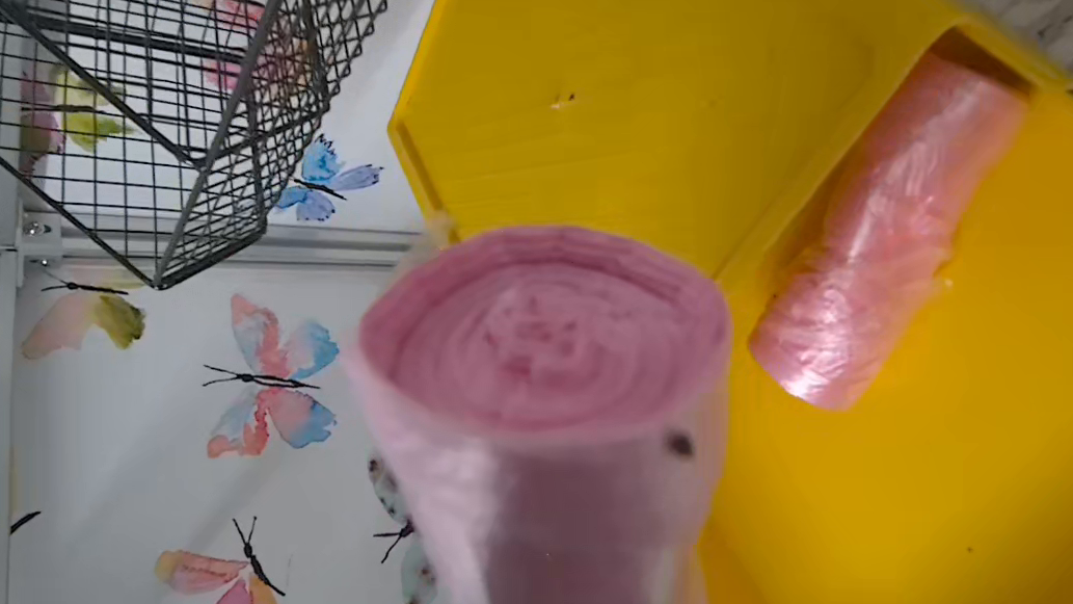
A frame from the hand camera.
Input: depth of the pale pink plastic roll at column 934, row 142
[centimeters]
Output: 18.4 cm.
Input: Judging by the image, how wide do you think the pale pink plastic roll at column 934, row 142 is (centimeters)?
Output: 3.6 cm.
